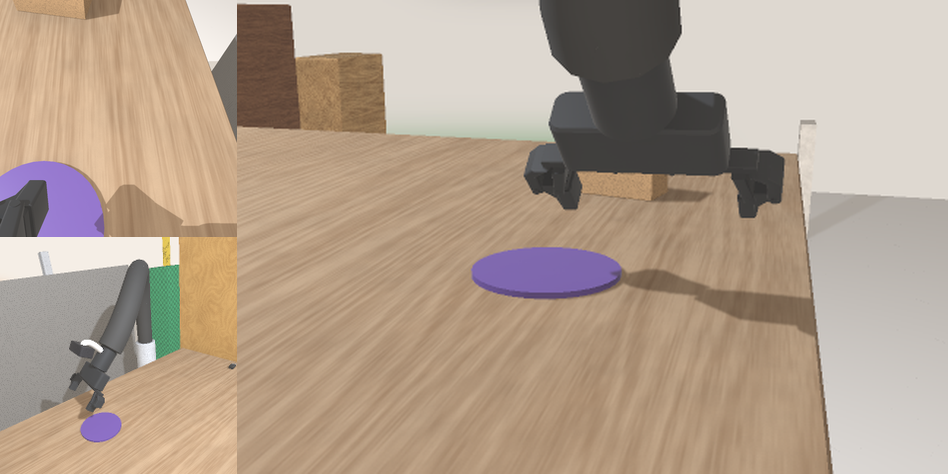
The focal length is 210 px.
Estimate how far from the lens the coaster at (64, 200) is. [m]
Depth: 0.16 metres.
Tell me how far into the scene the point at (45, 19) sits, measured from the camera. [m]
Somewhere near 0.26 metres.
Order the point at (9, 194) and the point at (171, 22) by distance to the camera: which is closest?
That's the point at (9, 194).
